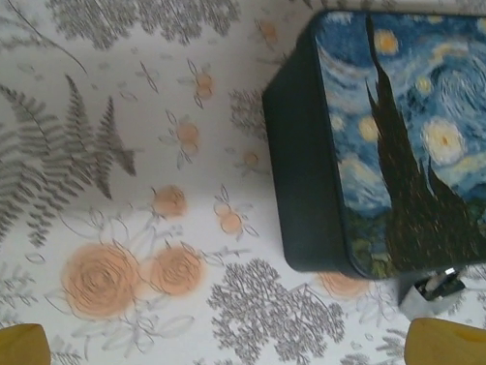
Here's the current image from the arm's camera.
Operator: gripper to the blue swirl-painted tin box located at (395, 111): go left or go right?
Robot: Right, that's it.
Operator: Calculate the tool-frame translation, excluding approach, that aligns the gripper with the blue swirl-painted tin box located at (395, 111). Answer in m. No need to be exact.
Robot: The gripper should go 0.08 meters to the right and 0.03 meters up.
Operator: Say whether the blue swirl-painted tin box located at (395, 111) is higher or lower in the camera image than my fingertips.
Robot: In the camera image, the blue swirl-painted tin box located at (395, 111) appears higher than the fingertips.
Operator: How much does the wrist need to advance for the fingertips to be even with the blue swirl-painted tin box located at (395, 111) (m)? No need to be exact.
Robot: I'd say 0.11 meters.
